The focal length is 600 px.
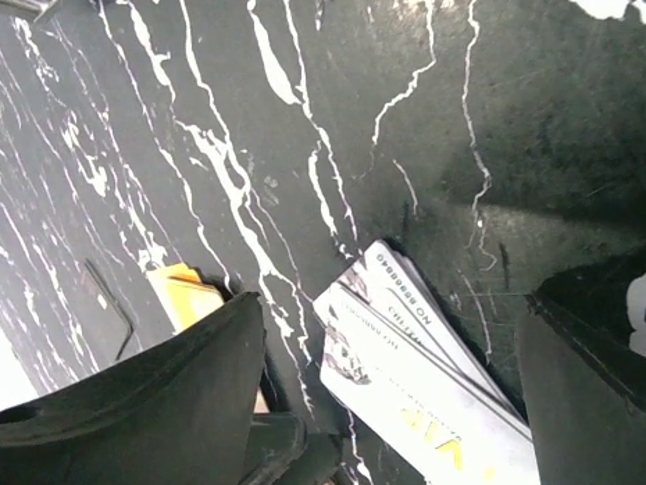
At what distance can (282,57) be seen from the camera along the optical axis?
0.17 metres

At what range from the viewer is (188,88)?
222mm

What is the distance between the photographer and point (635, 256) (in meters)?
0.12

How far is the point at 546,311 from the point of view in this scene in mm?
122

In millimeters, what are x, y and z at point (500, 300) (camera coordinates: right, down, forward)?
(46, 15, 153)

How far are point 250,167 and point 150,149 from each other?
73mm

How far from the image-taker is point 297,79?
17.4 centimetres

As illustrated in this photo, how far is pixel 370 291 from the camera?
188 mm

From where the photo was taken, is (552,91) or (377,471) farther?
(377,471)

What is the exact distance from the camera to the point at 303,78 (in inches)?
6.77

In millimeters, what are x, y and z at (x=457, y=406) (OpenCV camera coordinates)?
(40, 49, 177)

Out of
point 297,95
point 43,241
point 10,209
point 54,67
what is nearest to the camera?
point 297,95

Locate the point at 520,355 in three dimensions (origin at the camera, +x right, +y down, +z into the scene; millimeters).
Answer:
(49, 28, 144)

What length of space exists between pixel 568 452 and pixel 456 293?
0.07 meters

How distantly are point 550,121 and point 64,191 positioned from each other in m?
0.33

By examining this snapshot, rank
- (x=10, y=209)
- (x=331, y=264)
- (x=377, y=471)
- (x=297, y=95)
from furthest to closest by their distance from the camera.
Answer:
(x=10, y=209), (x=377, y=471), (x=331, y=264), (x=297, y=95)

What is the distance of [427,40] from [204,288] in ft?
0.57

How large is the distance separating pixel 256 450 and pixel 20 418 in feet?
0.49

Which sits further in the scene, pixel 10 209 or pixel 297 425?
pixel 10 209

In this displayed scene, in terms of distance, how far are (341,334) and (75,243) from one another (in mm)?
261

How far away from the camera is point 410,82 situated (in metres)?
0.14

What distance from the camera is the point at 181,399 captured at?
9.5 centimetres

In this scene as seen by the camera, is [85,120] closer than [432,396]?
No
